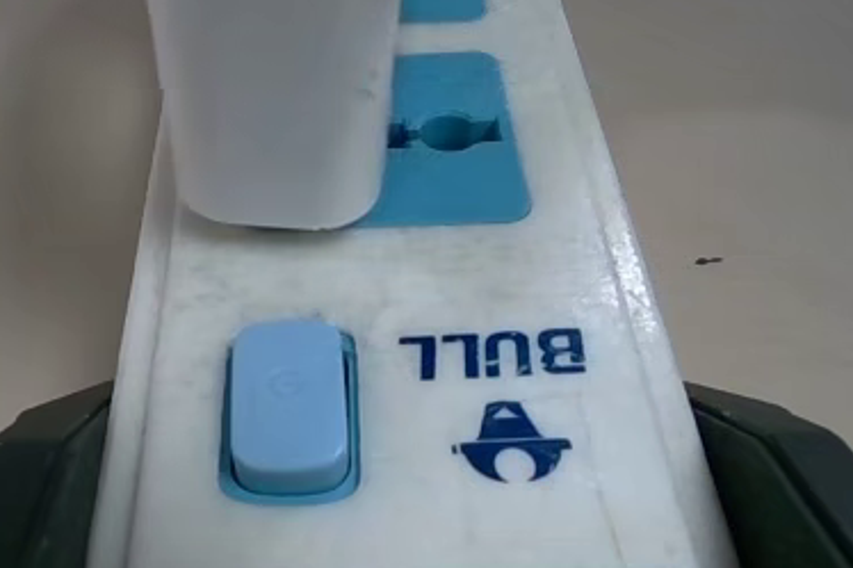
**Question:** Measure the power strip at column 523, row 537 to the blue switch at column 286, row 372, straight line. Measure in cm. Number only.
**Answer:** 2.6

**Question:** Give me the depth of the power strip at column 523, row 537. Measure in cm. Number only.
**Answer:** 7.7

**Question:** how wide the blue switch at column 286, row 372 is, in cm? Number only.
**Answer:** 1.1

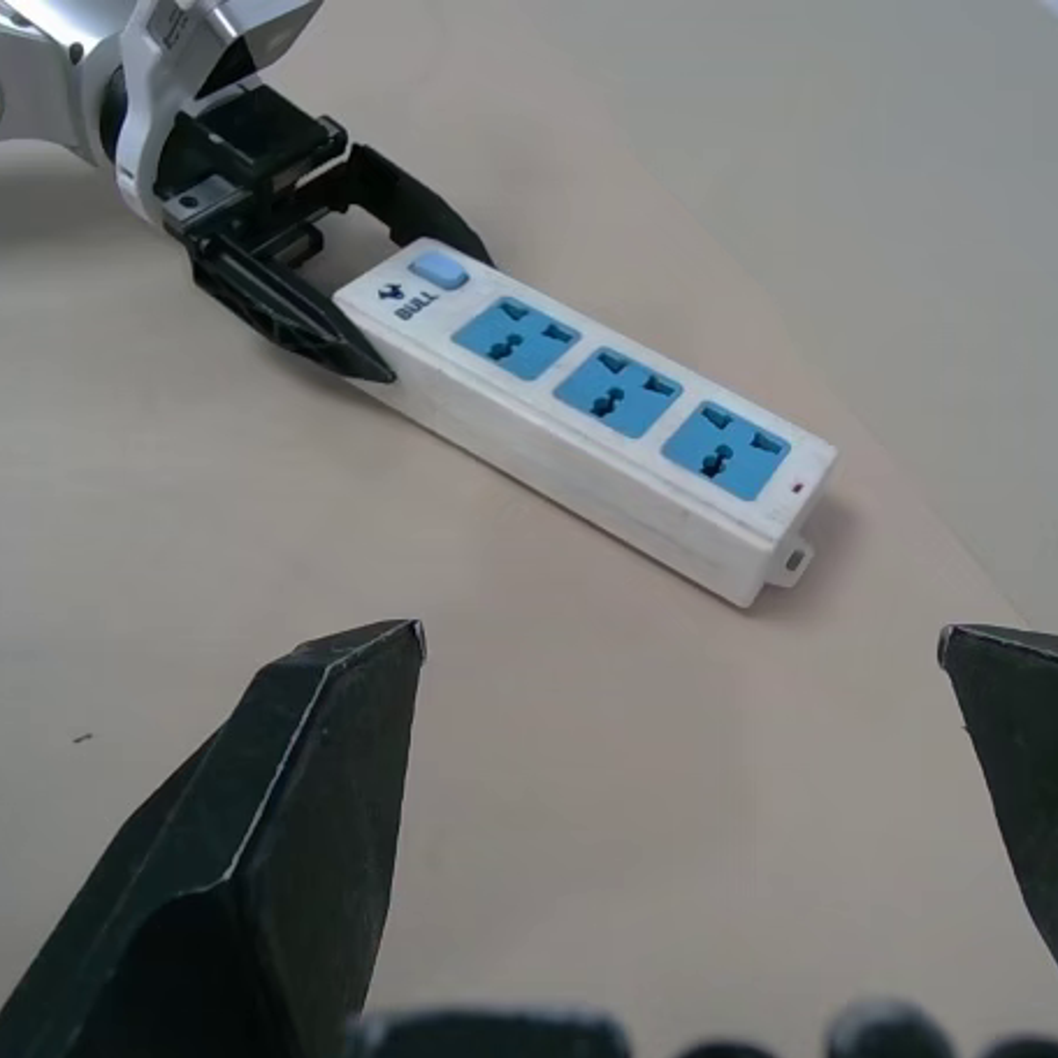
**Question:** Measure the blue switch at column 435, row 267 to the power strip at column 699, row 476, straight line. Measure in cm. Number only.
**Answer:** 12.7

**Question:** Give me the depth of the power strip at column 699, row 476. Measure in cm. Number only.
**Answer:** 29.4

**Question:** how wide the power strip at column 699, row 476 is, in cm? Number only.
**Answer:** 6.3

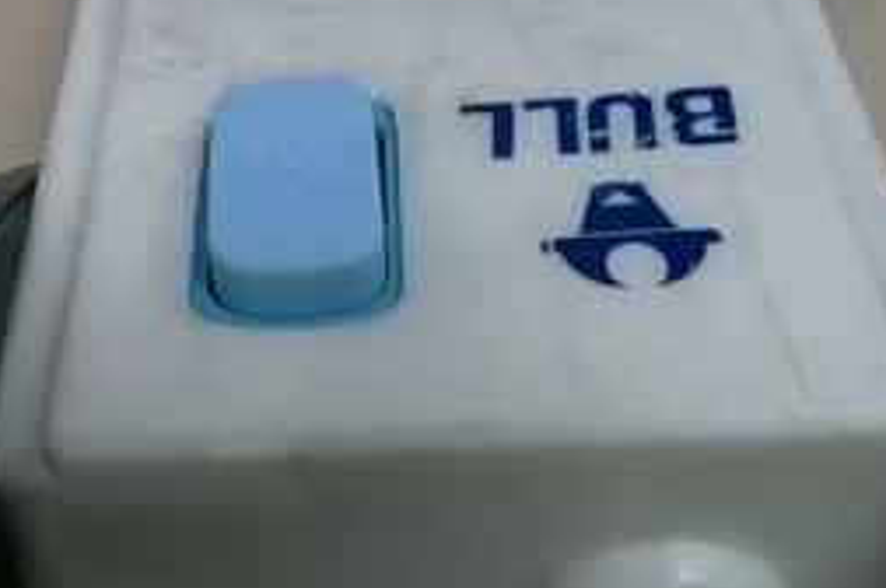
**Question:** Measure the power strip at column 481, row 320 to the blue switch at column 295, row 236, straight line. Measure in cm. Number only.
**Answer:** 1.1

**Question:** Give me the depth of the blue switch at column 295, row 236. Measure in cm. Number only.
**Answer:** 7.7

